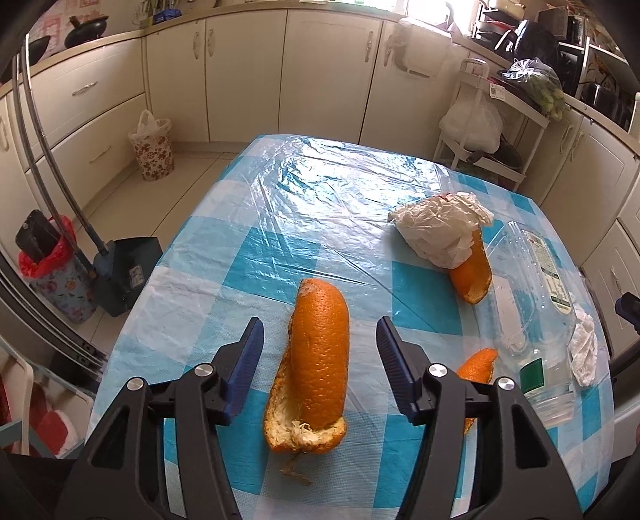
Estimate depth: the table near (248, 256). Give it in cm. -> about 17 cm
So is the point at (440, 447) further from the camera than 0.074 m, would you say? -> no
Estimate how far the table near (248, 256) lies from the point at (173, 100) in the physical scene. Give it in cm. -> about 124 cm
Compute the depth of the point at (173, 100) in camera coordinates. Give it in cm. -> about 86 cm
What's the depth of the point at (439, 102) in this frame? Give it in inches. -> about 30 in
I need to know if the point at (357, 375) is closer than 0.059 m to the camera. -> no
